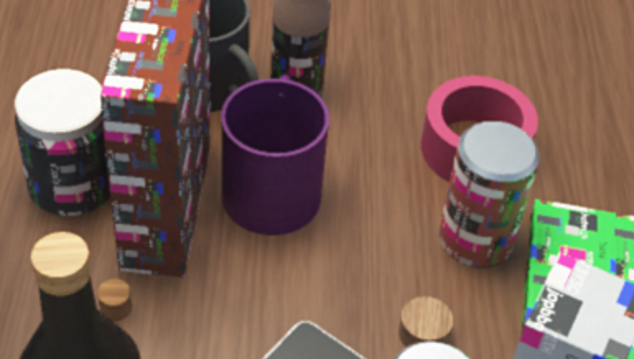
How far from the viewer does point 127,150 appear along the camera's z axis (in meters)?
0.871

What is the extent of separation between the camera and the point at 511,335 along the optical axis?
970 mm

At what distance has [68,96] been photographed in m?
0.965

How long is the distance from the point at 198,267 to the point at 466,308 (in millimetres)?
231

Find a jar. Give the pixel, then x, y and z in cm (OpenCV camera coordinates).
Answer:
[63, 142], at (-20.9, -3.1, 95.2)

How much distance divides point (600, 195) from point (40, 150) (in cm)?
50.7

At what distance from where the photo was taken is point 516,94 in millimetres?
1090

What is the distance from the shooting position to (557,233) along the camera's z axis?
1.017 m

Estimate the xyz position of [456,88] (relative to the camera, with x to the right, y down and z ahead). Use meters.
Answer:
(0.131, -0.086, 1.091)

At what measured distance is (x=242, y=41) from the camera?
1.078 meters

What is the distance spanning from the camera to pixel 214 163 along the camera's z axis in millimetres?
1074

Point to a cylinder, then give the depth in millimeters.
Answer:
(425, 321), 945 millimeters

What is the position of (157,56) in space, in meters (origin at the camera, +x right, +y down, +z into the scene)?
(-0.119, -0.091, 0.858)

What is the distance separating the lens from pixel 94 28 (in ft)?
3.893
